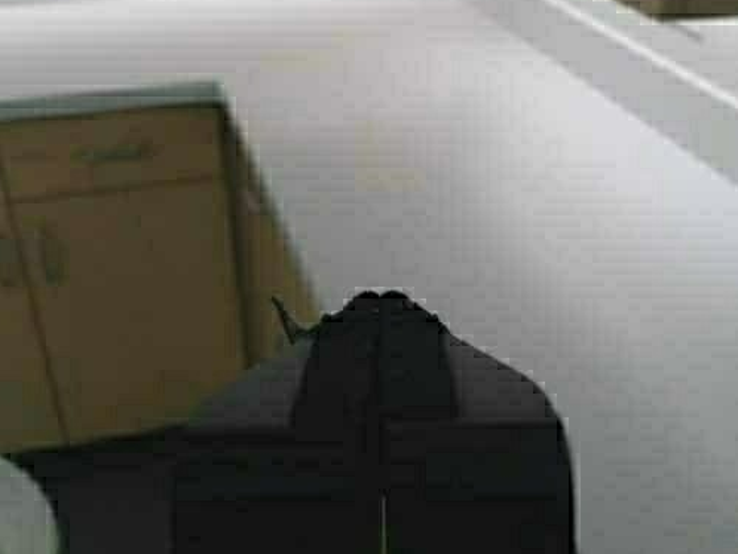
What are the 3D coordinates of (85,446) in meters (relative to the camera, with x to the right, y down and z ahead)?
(-0.530, 0.318, 1.813)

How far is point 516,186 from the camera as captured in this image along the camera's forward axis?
1143 mm

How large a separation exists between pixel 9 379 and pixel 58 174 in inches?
16.14

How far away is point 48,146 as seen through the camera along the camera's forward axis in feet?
4.73

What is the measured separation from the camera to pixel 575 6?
150.9cm

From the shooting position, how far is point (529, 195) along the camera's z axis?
1.12m

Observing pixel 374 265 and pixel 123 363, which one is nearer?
pixel 374 265

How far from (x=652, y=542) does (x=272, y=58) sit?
1.15 metres

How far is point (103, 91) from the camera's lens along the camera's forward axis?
1.45 meters

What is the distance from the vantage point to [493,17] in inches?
71.08

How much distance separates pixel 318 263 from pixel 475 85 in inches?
23.71

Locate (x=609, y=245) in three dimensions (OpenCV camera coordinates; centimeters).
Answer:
(25.7, -3.3, 100.8)

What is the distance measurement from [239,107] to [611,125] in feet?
1.74

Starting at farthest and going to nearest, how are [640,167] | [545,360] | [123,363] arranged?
1. [123,363]
2. [640,167]
3. [545,360]

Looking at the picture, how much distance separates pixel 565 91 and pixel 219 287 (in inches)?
27.06

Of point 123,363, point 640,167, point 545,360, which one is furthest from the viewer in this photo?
point 123,363

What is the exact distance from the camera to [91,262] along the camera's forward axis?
1.56 meters

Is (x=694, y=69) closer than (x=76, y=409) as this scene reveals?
Yes

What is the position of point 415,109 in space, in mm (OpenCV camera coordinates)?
(66, -243, 1370)

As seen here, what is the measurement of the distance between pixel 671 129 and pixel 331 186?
0.49 meters

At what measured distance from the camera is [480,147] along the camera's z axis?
1243 mm

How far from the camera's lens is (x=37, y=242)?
1525mm
